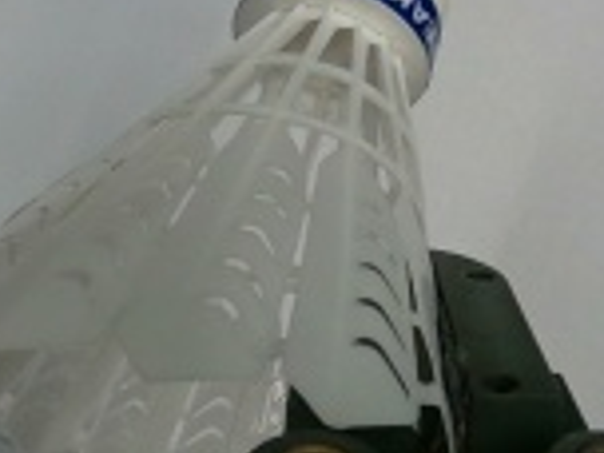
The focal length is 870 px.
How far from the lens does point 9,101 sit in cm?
27.5

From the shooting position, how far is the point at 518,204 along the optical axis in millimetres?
275

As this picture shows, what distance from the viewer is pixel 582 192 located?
276 mm

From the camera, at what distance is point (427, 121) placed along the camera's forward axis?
278 millimetres

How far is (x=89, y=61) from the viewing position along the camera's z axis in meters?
0.28

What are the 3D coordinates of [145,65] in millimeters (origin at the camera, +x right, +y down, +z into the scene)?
(-49, -50, 279)

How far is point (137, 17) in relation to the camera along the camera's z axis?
28.1 centimetres

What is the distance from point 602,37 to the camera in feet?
0.93

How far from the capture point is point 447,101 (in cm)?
27.9

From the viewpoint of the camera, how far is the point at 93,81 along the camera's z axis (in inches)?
10.92
